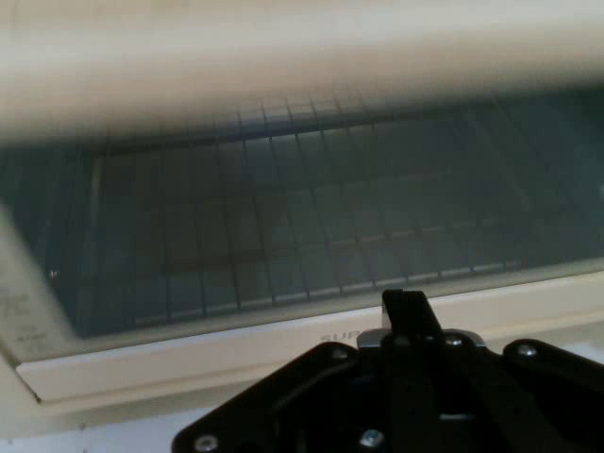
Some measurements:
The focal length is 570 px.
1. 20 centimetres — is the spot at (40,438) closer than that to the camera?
No.
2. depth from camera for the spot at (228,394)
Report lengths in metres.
~0.392 metres.
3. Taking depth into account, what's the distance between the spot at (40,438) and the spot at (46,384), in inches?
~2.6 inches.
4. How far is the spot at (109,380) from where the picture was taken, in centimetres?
~34.5 centimetres.
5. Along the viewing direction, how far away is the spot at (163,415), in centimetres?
~38.6 centimetres.
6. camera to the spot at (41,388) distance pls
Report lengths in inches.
~13.2 inches.
